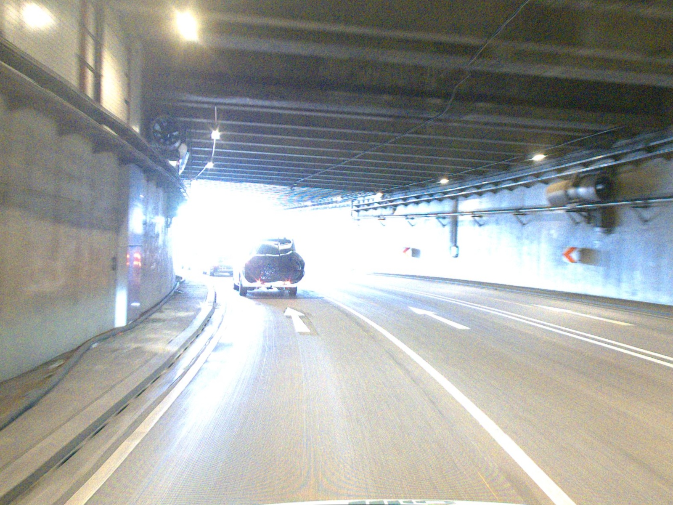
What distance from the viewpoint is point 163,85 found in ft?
53.3

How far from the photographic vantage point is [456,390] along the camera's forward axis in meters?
7.47

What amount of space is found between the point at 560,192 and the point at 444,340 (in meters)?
13.0

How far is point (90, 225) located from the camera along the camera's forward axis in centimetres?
998

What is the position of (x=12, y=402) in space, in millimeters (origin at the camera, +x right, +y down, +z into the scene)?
(-3022, 1333, 6504)

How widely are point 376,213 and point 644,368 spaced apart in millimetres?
35238

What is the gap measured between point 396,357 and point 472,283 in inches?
752

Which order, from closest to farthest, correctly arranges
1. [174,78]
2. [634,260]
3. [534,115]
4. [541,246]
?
[174,78], [534,115], [634,260], [541,246]

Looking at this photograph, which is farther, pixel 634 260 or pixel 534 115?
pixel 634 260

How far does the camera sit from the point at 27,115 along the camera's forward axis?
753cm

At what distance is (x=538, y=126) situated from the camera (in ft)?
62.9

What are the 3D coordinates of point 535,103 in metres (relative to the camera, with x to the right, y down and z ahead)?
(5.28, -3.76, 17.78)

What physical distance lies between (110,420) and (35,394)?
1.16 metres

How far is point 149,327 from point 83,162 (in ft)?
12.2

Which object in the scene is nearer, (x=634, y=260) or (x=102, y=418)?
(x=102, y=418)

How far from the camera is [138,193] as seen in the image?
12.5 m

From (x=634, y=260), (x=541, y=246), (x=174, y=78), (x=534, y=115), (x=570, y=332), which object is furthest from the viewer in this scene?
(x=541, y=246)

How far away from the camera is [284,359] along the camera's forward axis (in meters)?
9.70

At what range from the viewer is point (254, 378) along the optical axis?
8.22 metres

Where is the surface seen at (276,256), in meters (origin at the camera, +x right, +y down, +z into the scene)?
(-1.75, 0.09, 20.18)

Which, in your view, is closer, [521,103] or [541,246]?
[521,103]

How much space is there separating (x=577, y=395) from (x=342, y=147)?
18470 mm

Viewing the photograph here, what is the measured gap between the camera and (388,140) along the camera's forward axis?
22.9 meters
